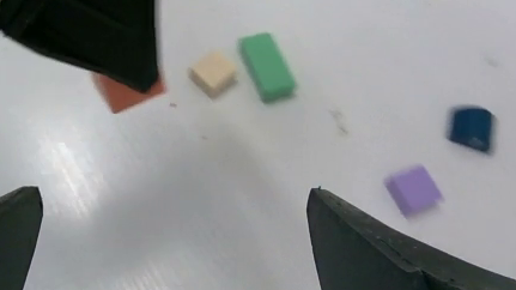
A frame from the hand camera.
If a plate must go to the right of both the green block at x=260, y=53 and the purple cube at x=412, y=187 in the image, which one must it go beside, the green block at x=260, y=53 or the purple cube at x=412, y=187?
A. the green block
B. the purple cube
B
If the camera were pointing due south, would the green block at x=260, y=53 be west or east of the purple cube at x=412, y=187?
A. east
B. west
A
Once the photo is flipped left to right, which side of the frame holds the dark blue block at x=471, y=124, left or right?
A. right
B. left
B
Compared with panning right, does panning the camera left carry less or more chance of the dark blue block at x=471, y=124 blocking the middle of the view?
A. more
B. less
B
